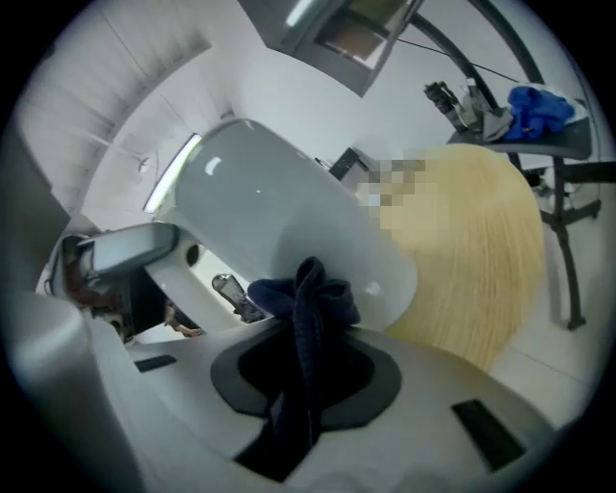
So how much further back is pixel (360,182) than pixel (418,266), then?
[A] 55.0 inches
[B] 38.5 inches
A
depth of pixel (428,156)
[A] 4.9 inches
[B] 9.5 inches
B
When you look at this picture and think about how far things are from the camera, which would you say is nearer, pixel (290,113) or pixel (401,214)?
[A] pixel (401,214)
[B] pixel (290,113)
A
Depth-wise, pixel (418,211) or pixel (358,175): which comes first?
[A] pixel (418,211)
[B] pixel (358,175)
A
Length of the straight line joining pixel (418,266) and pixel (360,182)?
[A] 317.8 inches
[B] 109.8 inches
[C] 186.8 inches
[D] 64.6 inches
D
